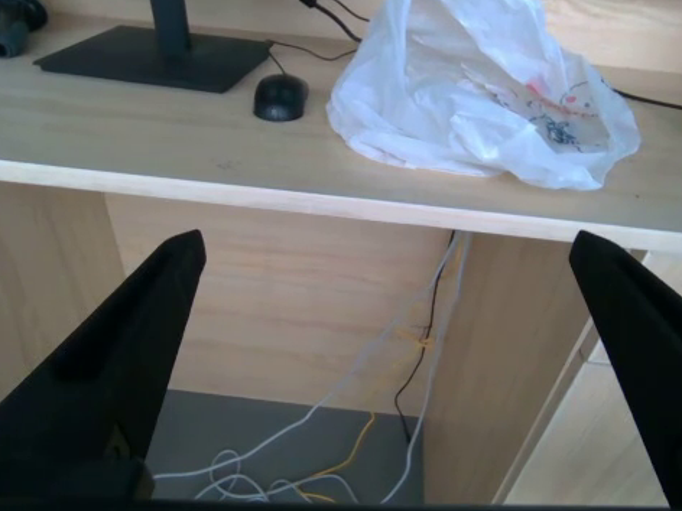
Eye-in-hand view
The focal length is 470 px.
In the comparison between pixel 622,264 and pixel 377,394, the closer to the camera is pixel 622,264.
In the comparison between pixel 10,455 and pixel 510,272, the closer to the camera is pixel 10,455.
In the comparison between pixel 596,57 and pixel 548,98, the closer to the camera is pixel 548,98.
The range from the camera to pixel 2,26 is 58cm.
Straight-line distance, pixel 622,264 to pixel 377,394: 110cm.
